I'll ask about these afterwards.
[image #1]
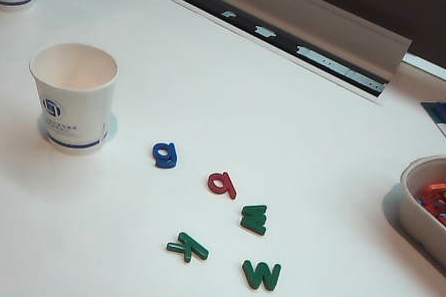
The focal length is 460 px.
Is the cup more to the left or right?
Left
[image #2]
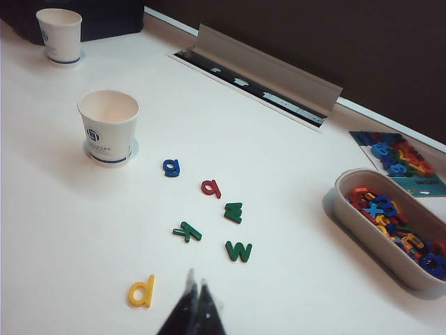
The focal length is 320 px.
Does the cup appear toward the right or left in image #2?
Left
